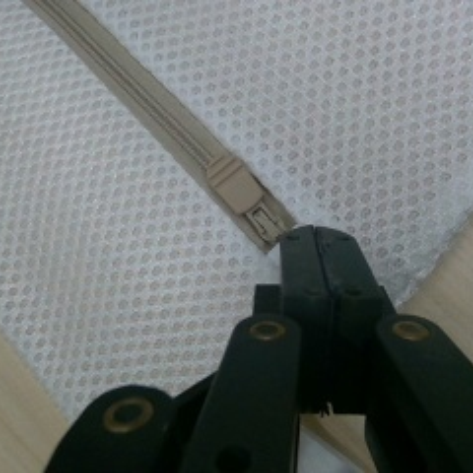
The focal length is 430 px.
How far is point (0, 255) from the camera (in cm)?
13.0
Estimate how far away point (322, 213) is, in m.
0.116
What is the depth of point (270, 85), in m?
0.124
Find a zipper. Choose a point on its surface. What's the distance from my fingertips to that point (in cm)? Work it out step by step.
Where the fingertips would meet: pixel (311, 261), depth ≈ 11.2 cm
Zipper: pixel (217, 170), depth ≈ 12.3 cm
Forward = object depth - fingertip depth = 12.3 - 11.2 = 1.1 cm
Right of the fingertips ≈ -2.6 cm
Down from the fingertips ≈ -2.5 cm
Straight-line distance = √(forward² + right² + down²) = √(1.1² + (-2.6)² + (-2.5)²) = 3.8 cm
